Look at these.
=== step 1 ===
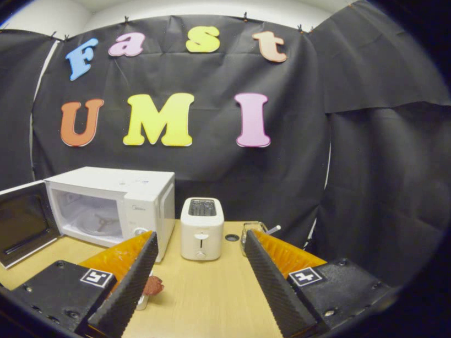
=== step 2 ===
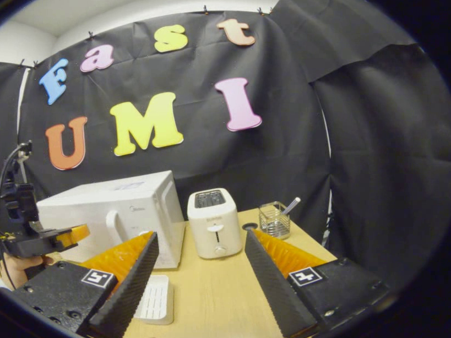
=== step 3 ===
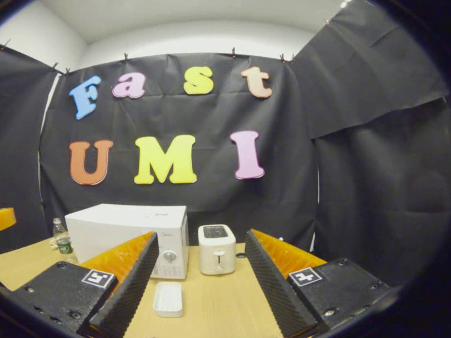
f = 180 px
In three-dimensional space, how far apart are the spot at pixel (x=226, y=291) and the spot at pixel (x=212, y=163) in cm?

74.1

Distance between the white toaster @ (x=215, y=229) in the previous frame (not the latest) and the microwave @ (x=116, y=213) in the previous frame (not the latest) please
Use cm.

23.6

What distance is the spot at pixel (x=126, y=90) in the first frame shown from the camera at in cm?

76.3

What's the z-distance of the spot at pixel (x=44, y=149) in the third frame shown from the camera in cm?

72.6

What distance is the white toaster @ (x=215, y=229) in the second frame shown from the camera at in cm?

40.6

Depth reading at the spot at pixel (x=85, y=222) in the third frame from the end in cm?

50.4

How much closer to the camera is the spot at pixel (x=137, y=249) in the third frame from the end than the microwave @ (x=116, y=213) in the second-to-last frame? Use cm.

22.3

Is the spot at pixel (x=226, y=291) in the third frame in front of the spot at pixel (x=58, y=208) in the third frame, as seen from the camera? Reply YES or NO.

YES.

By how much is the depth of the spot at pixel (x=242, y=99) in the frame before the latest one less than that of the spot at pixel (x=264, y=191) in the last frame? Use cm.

20.5

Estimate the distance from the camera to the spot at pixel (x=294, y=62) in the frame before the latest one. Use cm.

78.0

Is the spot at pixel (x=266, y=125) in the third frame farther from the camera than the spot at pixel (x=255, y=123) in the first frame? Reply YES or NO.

YES.

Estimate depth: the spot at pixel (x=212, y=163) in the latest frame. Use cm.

99.4

